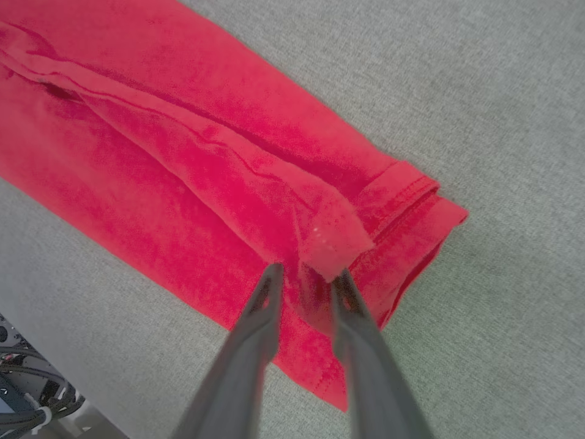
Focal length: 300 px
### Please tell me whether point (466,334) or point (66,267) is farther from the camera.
point (66,267)

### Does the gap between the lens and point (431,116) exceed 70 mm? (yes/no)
Yes.

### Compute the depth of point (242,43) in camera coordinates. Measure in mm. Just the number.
158

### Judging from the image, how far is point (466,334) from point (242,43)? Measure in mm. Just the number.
185

